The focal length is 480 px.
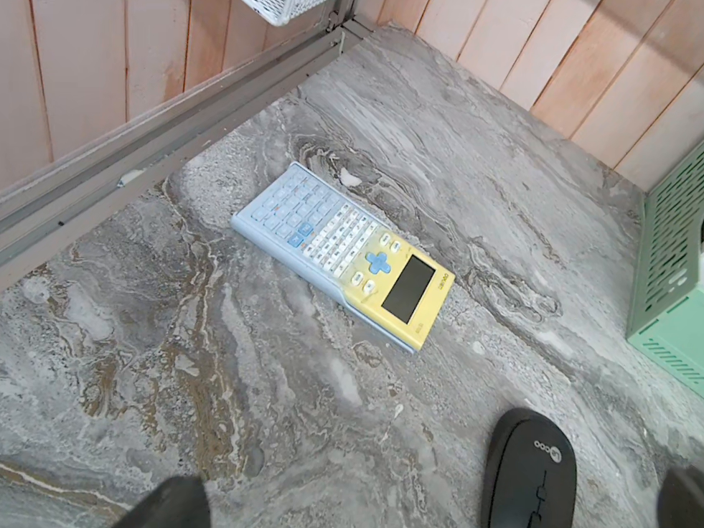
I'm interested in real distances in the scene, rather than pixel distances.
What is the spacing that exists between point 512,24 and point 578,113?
0.14 m

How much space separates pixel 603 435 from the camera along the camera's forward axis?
1.183 feet

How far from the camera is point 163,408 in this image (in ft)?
0.97

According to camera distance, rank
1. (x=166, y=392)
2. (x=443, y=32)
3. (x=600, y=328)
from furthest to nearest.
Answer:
1. (x=443, y=32)
2. (x=600, y=328)
3. (x=166, y=392)

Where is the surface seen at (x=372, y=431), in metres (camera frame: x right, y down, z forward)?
(0.016, 0.098, 0.317)

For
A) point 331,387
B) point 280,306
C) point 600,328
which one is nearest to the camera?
point 331,387

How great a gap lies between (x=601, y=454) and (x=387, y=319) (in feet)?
0.62

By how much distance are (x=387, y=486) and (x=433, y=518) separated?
0.03 m

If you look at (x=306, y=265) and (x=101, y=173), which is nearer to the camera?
(x=306, y=265)

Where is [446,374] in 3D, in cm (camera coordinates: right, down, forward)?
(7.1, 7.5, 35.4)

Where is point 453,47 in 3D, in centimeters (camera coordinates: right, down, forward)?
(13.7, -27.3, 61.5)

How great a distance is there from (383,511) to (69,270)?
0.23 metres

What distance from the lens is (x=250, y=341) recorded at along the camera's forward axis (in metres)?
0.33

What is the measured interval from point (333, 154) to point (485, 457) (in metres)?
0.27

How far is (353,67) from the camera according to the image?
1.756 ft

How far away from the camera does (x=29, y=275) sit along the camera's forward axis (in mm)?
317

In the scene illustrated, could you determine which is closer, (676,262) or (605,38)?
(676,262)

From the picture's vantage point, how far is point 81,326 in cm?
30.8

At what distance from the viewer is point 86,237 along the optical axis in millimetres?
339

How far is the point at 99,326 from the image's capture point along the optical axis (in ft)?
1.02

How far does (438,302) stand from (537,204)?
20.6 cm

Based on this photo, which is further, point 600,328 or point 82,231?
point 600,328

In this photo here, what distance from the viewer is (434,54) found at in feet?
2.02
